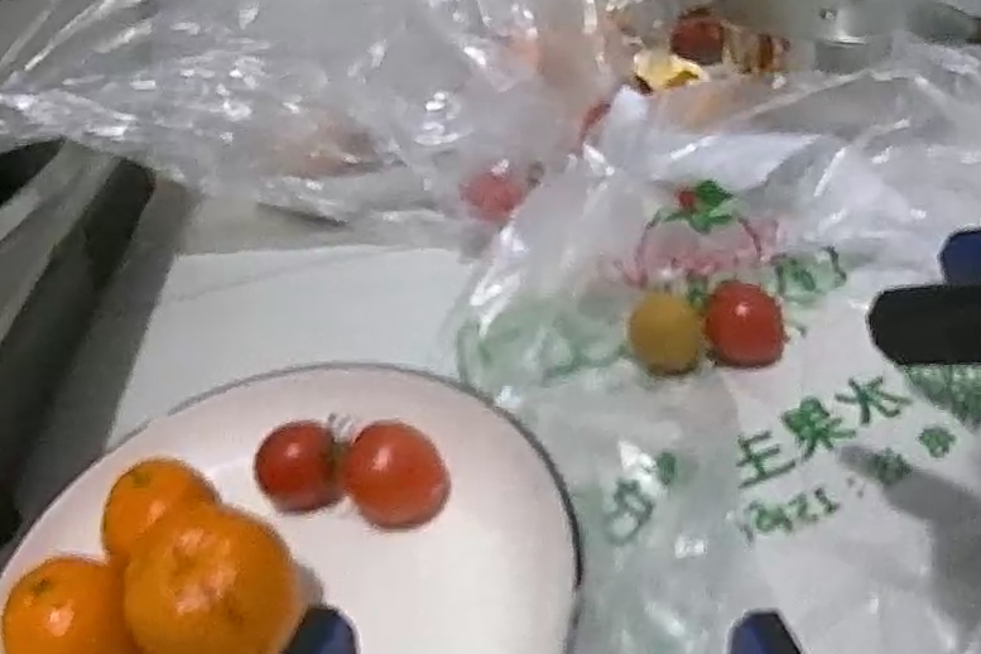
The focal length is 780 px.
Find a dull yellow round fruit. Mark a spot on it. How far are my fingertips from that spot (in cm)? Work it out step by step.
Where the fingertips would meet: pixel (533, 634), depth ≈ 13.1 cm
Dull yellow round fruit: pixel (663, 332), depth ≈ 25.3 cm
Ahead = object depth - fingertip depth = 25.3 - 13.1 = 12.2 cm
Right of the fingertips ≈ 4.3 cm
Down from the fingertips ≈ -6.8 cm
Total distance = sqrt(ahead^2 + right^2 + down^2) = sqrt(12.2^2 + 4.3^2 + (-6.8)^2) = 14.6 cm
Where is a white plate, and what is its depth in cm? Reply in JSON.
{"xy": [460, 606], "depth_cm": 19.5}
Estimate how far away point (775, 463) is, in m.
0.227
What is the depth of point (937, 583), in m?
0.184
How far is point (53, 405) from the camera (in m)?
0.316
